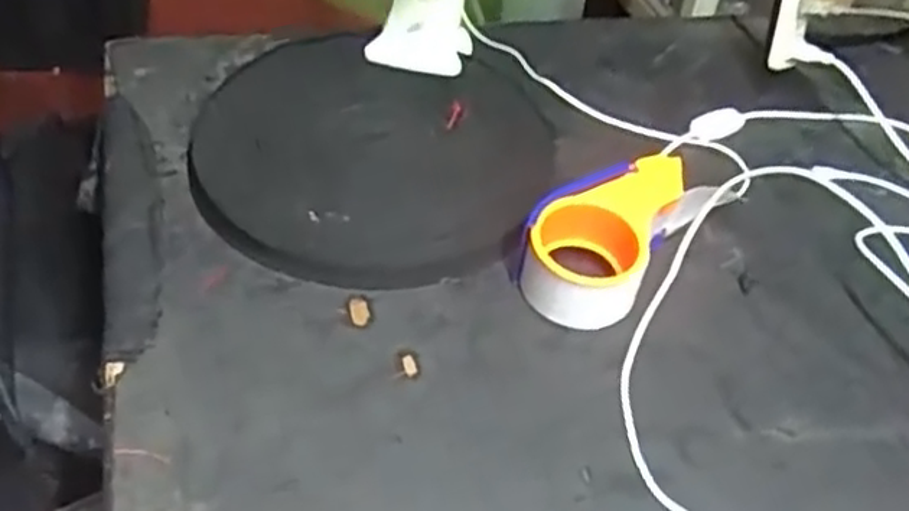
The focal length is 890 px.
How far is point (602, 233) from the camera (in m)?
0.613
